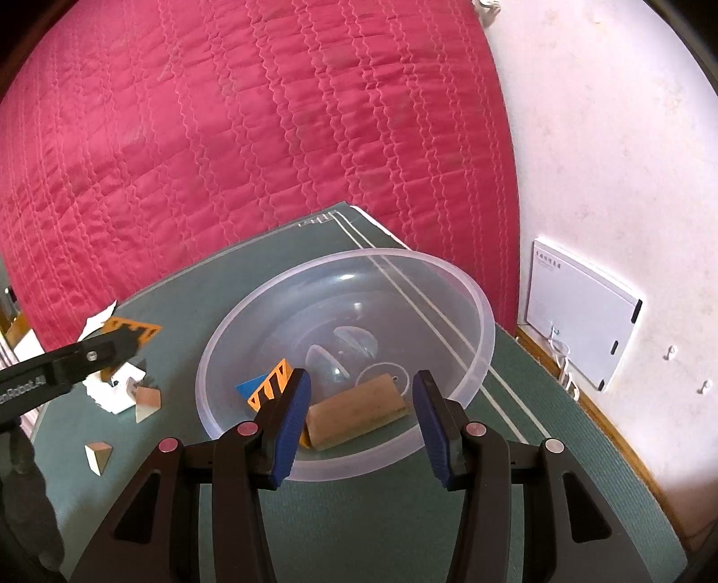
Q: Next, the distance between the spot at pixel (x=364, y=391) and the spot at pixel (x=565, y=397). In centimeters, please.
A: approx. 13.3cm
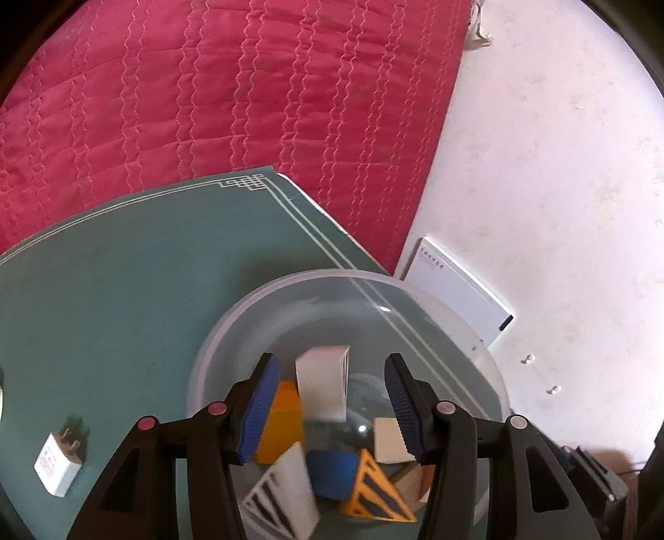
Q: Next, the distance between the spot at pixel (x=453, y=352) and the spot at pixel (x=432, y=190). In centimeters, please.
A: approx. 68.2cm
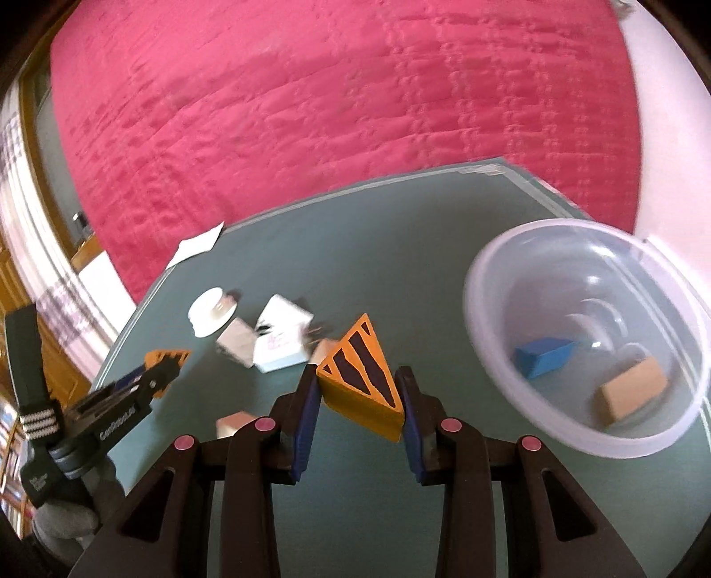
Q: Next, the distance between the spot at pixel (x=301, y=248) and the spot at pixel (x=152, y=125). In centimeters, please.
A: approx. 54.6cm
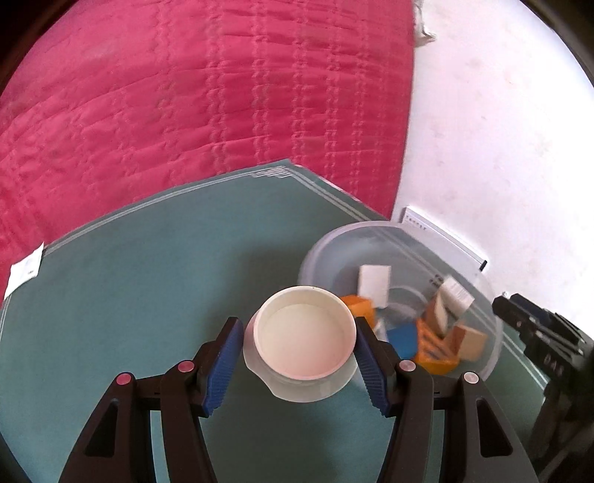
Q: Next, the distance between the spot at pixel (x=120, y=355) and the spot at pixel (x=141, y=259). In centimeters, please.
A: approx. 14.3cm
